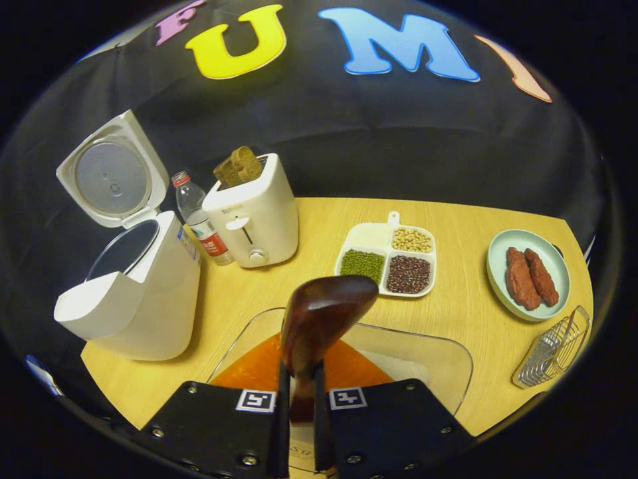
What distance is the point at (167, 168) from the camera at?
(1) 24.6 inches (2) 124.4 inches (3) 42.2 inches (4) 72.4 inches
1
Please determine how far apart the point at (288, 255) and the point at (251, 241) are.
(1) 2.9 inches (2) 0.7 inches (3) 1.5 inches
1
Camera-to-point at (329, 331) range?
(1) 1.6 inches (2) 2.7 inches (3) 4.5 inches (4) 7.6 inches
2
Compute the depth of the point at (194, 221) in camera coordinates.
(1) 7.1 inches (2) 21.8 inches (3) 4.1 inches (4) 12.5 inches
4
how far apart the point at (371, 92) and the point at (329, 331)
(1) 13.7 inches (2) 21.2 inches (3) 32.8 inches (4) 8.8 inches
2
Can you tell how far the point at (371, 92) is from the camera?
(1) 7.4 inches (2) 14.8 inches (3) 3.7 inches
2
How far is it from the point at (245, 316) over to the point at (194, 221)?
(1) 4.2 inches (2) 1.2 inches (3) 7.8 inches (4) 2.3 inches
3
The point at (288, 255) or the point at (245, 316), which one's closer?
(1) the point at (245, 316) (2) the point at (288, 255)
1
